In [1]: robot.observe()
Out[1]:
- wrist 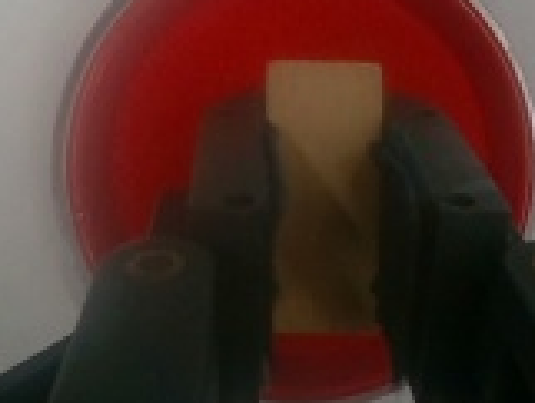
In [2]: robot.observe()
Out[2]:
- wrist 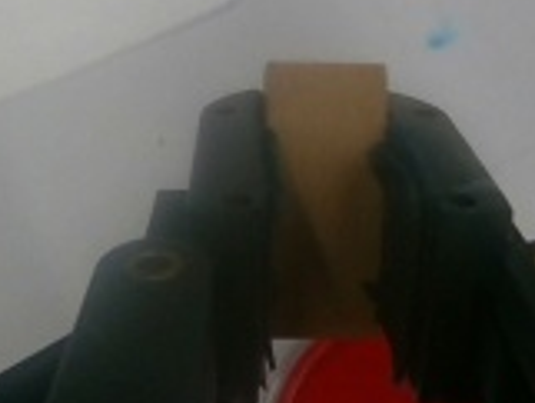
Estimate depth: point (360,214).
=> 3.7 inches
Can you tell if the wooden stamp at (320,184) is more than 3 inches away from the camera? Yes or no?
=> yes
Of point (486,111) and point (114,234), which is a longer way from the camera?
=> point (486,111)
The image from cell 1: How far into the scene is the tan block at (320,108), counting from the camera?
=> 3.6 inches
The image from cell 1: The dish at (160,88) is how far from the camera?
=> 4.6 inches
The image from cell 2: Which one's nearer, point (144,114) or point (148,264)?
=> point (148,264)
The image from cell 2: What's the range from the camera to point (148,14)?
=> 8.7 inches
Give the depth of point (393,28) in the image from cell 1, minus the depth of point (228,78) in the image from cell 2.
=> -4.0 inches
